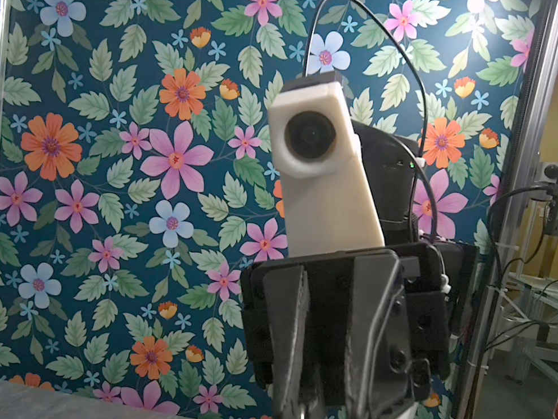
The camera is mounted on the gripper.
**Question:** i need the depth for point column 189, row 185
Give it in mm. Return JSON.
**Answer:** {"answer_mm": 771}

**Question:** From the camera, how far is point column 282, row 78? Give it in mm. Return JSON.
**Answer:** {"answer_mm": 741}

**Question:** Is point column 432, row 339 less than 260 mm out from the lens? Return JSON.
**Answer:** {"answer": true}

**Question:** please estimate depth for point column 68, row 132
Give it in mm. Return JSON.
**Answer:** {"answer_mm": 788}

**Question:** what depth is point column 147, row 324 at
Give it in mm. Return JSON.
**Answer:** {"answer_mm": 795}

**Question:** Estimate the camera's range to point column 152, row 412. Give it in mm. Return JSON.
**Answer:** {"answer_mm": 727}

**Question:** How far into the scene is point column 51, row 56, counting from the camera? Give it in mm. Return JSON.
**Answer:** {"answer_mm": 782}

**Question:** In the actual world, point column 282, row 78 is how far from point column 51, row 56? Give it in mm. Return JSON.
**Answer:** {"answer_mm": 447}

